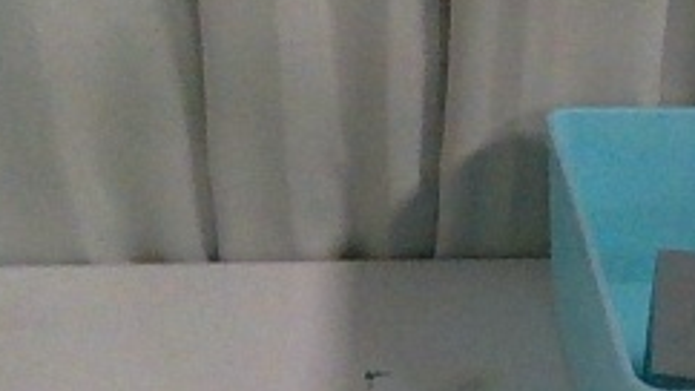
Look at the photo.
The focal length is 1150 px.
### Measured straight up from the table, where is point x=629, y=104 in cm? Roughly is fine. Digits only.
9

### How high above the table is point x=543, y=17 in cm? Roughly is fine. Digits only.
14

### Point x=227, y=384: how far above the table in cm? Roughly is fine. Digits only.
0

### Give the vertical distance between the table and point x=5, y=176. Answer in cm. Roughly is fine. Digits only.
6

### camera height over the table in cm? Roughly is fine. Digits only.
33

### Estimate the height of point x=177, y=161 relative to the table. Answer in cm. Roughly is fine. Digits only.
6

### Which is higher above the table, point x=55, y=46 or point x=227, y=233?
point x=55, y=46

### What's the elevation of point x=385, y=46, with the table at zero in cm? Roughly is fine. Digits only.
13

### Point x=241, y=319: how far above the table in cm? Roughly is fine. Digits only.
0

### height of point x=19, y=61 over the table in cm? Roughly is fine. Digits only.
13

